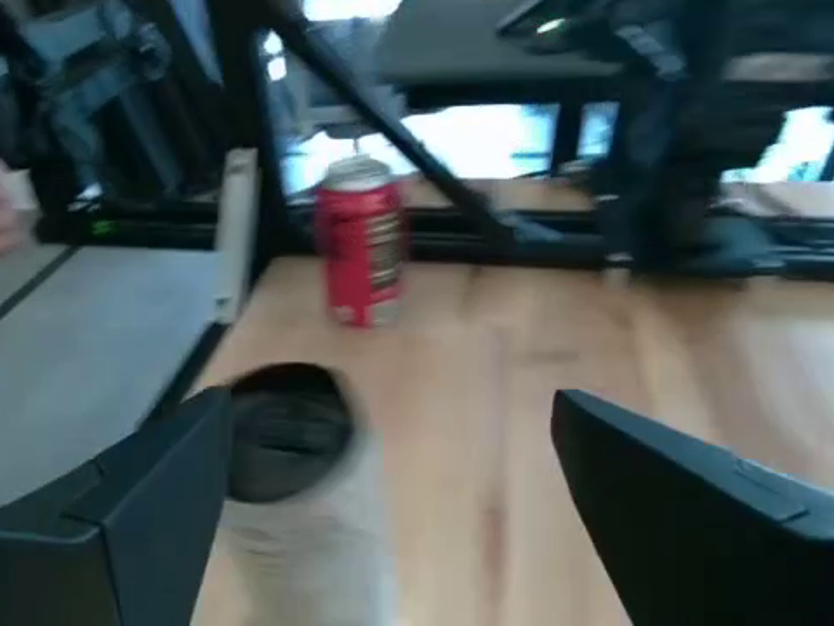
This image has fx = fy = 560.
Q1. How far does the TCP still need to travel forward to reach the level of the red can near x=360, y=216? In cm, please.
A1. Around 28.8 cm to go.

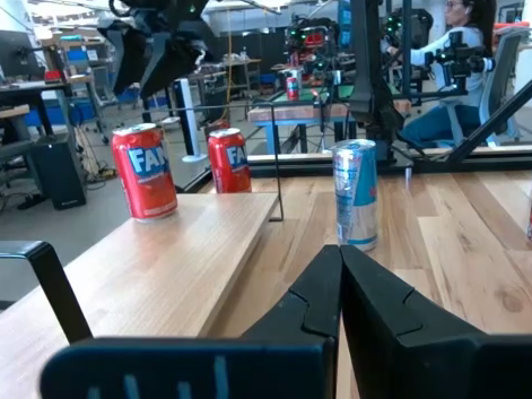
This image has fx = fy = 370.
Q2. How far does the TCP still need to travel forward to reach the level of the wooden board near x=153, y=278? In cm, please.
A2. Around 21.8 cm to go.

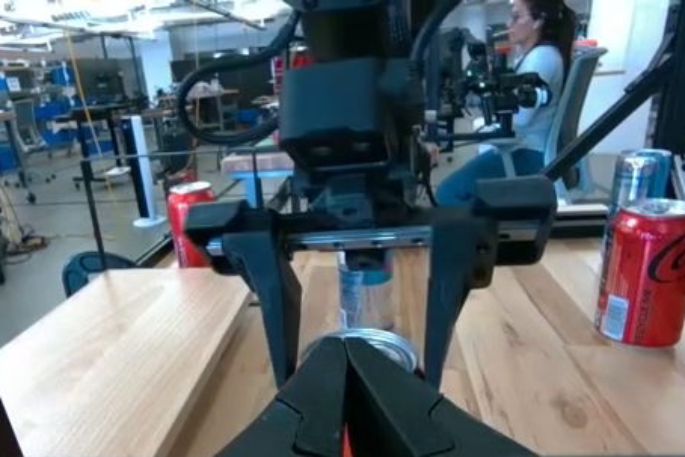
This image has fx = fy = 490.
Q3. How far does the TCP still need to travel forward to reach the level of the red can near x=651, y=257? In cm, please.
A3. Around 27.4 cm to go.

